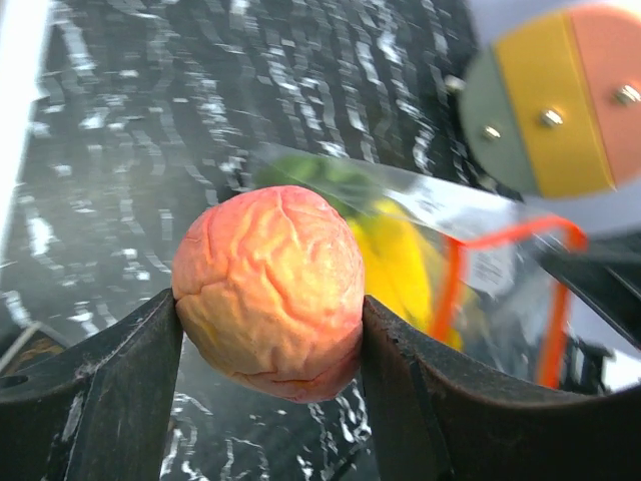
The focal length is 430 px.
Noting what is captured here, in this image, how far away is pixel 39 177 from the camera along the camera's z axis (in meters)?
0.303

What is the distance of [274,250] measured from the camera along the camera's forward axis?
113mm

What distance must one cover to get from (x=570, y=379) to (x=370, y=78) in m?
0.451

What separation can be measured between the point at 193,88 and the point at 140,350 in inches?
13.73

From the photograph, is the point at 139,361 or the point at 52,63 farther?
the point at 52,63

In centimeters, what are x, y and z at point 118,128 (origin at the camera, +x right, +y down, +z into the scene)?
(-16.8, -9.3, 34.5)

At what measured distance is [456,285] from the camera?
234 mm

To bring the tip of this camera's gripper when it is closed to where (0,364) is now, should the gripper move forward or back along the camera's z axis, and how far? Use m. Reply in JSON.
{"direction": "forward", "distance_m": 0.119}

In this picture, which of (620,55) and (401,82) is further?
(401,82)

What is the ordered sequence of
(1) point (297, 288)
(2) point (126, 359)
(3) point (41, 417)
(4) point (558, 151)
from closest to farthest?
(3) point (41, 417) → (2) point (126, 359) → (1) point (297, 288) → (4) point (558, 151)

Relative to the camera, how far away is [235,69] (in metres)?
0.426

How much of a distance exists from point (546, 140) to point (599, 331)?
30.2 centimetres

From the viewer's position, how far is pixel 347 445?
0.484m

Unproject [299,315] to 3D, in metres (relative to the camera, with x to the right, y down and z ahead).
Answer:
(-0.006, 0.019, 0.110)

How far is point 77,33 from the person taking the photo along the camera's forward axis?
329 millimetres

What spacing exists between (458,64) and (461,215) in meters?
0.523

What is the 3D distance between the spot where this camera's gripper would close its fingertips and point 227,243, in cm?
3.9

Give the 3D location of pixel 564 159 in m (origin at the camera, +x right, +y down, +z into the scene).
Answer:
(0.306, -0.102, 0.579)

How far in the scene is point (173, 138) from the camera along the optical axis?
37.7cm

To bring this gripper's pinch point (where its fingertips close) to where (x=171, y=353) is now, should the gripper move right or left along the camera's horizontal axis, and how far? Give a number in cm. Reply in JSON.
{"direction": "left", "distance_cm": 2.7}

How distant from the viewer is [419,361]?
0.087m

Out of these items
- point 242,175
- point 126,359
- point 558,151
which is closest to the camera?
point 126,359

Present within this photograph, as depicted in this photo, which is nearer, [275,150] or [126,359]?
[126,359]

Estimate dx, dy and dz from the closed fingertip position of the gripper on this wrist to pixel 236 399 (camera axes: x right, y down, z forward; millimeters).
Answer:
(-61, 129, 250)

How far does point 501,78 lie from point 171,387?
587mm

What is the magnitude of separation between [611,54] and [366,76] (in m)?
0.263

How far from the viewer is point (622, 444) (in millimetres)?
42
